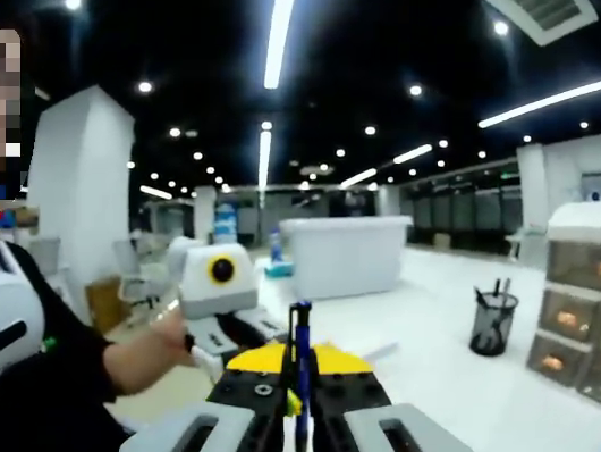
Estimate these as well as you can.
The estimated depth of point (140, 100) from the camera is 240.8 cm.
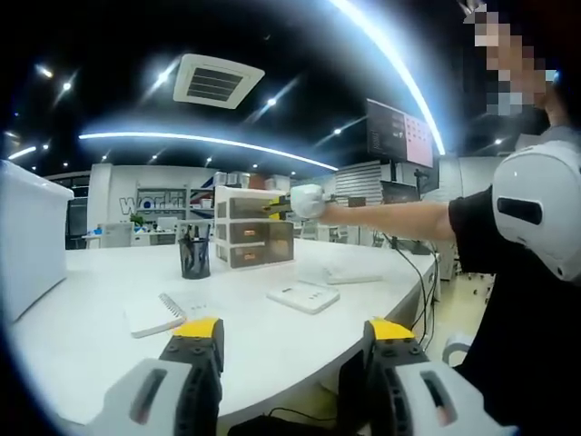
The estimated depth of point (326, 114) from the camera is 292.2 cm.
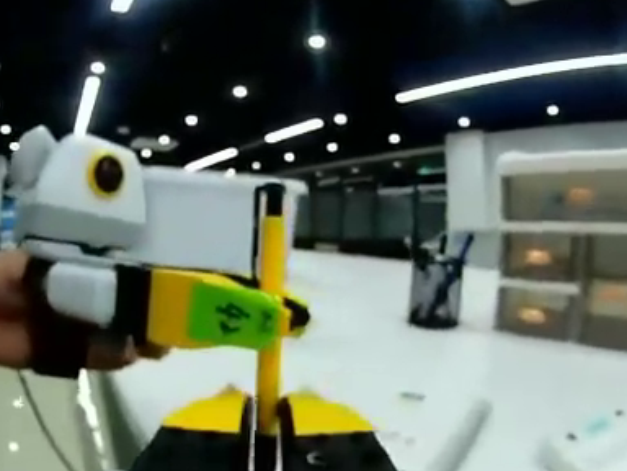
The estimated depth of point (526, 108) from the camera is 424.7 cm.
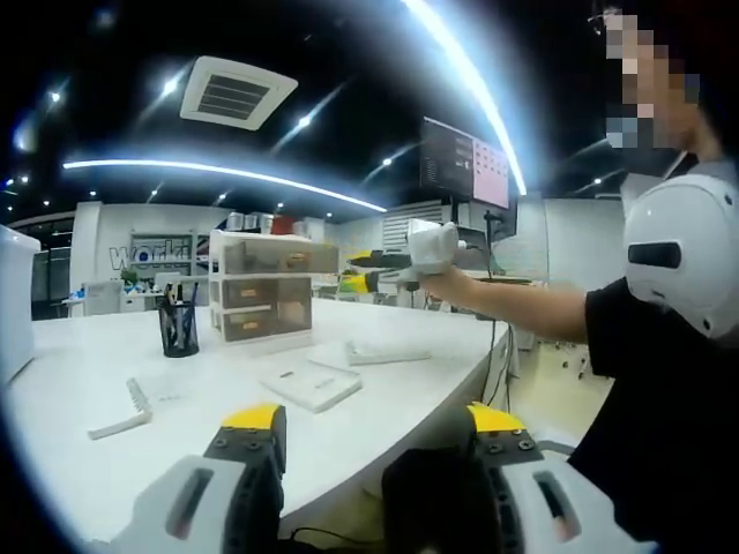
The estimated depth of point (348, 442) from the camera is 18.2 cm.
